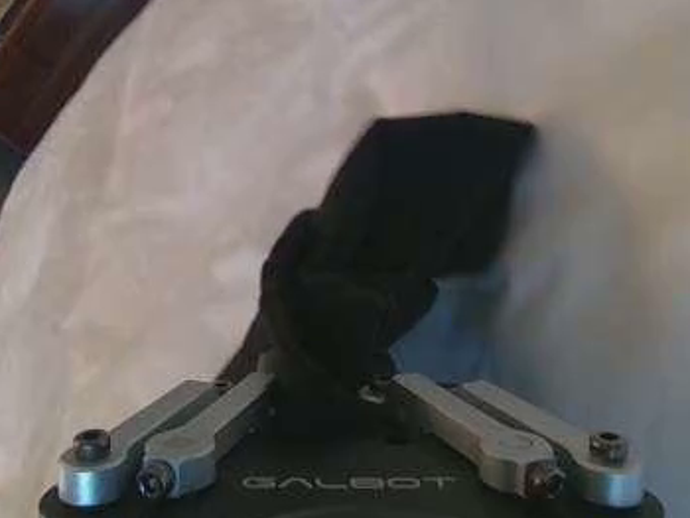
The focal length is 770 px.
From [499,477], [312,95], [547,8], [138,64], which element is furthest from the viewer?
[138,64]

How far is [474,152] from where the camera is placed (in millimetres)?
247

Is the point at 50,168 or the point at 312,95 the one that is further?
the point at 50,168

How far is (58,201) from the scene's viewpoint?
2.962 ft

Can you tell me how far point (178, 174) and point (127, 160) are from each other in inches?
8.06

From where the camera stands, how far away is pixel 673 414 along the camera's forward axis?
7.11 inches

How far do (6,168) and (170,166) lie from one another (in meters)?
2.99

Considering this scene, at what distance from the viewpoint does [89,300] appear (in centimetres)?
58.8

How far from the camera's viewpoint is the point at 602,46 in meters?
0.26

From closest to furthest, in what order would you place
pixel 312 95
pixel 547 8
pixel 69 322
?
pixel 547 8 < pixel 312 95 < pixel 69 322

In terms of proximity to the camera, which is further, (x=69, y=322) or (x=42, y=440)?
(x=69, y=322)

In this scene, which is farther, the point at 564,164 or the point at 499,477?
the point at 564,164

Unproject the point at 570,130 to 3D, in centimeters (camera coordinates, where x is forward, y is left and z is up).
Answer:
(24.9, -7.2, 4.1)

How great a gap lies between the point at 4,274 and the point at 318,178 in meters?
0.74

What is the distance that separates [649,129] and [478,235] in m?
0.06

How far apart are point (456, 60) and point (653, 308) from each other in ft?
0.55

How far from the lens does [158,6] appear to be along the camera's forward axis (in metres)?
1.30

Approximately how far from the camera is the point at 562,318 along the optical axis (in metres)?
0.22

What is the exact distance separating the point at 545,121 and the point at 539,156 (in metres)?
0.01

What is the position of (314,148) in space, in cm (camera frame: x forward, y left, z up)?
(42.8, 1.7, 6.2)

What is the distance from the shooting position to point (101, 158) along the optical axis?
2.959 ft

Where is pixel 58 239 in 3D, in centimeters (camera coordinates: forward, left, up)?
(79.0, 30.1, 2.0)

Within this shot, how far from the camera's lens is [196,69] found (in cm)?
73.5
